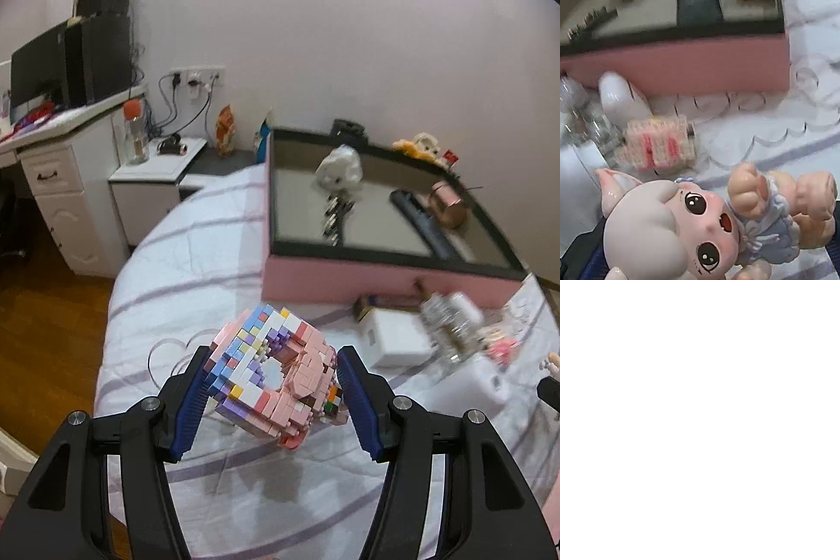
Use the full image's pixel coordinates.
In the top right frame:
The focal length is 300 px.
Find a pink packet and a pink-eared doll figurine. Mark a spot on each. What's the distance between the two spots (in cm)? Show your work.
Pink packet: pixel (658, 145), depth ≈ 15.8 cm
Pink-eared doll figurine: pixel (702, 241), depth ≈ 7.8 cm
Gap in the image plane ≈ 3.6 cm
Depth gap = 15.8 - 7.8 = 8.0 cm
Distance = √(gap in the image plane² + depth gap²) = √(3.6² + 8.0²) = 8.8 cm
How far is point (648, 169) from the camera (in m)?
0.170
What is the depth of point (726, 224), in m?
0.085
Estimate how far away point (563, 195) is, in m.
0.131
